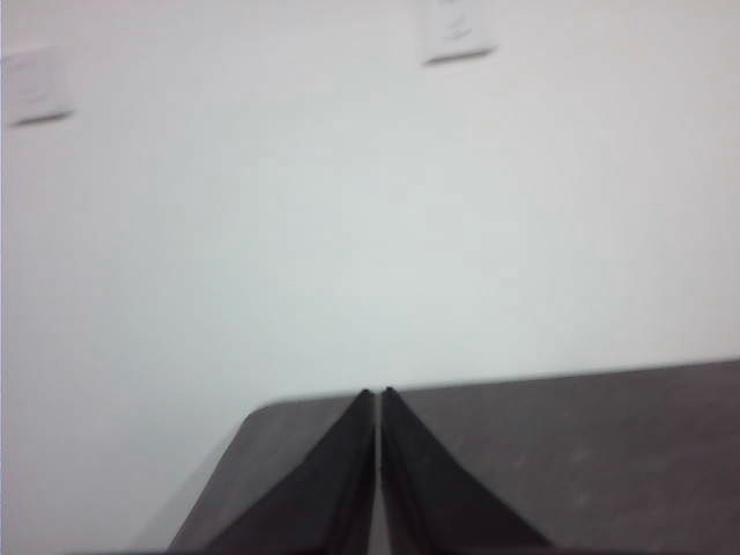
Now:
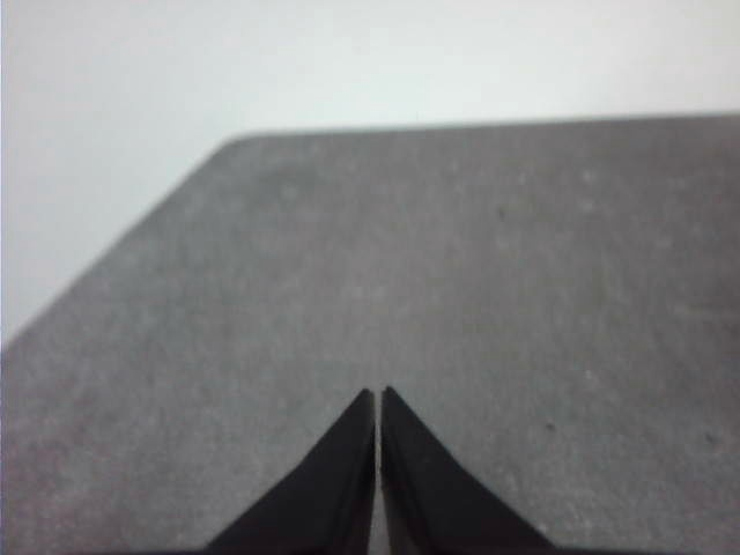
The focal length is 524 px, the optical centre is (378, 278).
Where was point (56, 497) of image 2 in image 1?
out of view
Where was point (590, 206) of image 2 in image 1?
[578, 504]
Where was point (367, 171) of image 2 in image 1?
hidden
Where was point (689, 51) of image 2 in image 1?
[641, 321]
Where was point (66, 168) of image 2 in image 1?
[97, 450]
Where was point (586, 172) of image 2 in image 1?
[571, 456]
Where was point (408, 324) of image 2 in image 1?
out of view
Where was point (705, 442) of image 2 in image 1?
out of view
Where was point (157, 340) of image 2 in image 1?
out of view
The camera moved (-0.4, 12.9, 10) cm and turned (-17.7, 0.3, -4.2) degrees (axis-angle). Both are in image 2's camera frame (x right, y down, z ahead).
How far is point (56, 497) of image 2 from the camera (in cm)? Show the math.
Match in image 1: out of view, so can't triangulate
Depth ≈ 24.3 cm
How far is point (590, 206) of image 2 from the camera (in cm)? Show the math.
Match in image 1: (578, 504)
Lens distortion: small
Without the rotation = (578, 504) rotated by (17.7, -0.3, 4.2) degrees = (549, 342)
Parallax in y = 342 − 206 = 136 px
Pixels from centre = 342 − 278 = 64 px
Depth = (focal length × move down − pixels from centre × move ahead) / parallax = (524 × 12.9 − 64 × 10) / 136 = (6759.6 − 640) / 136 = 6119.6 / 136 = 45.0 cm
